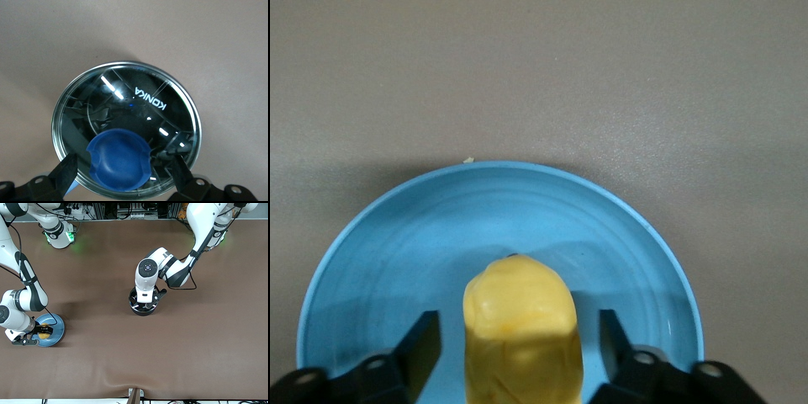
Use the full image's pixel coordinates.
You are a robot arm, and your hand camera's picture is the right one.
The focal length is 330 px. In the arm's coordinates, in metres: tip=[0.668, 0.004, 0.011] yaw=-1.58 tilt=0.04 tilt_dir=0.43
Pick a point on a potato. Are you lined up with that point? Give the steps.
Potato: pixel (521, 328)
Where the gripper would land: (519, 321)
Error right in the picture ≈ 0.004 m
Error up in the picture ≈ 0.016 m (as if seen from straight overhead; perspective puts the point's pixel below the landing spot)
Picture right, in the arm's axes = (cos(yaw), sin(yaw)) = (cos(-1.58), sin(-1.58)) = (-0.009, -1.000)
Picture up, in the arm's axes = (-sin(yaw), cos(yaw)) = (1.000, -0.009)
Move = error right × picture right + error up × picture up = 0.004 × (-0.009, -1.000) + 0.016 × (1.000, -0.009) = (0.016, -0.004) m
Target = tip + move = (0.668, 0.004) + (0.016, -0.004) = (0.684, 0.000) m
Distance to move = √(0.016² + (-0.004)²) = 0.016 m
Lined up (within 0.02 m)? 0.016 < 0.02, so yes
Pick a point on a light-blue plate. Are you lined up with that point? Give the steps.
Light-blue plate: pixel (397, 244)
Where the gripper would land: (519, 321)
Error right in the picture ≈ -0.060 m
Error up in the picture ≈ 0.039 m
Picture right, in the arm's axes = (cos(yaw), sin(yaw)) = (cos(-1.58), sin(-1.58)) = (-0.009, -1.000)
Picture up, in the arm's axes = (-sin(yaw), cos(yaw)) = (1.000, -0.009)
Move = error right × picture right + error up × picture up = -0.060 × (-0.009, -1.000) + 0.039 × (1.000, -0.009) = (0.040, 0.060) m
Target = tip + move = (0.668, 0.004) + (0.040, 0.060) = (0.708, 0.064) m
Distance to move = √(0.040² + 0.060²) = 0.072 m
Lined up (within 0.02 m)? 0.072 ≥ 0.02, so no
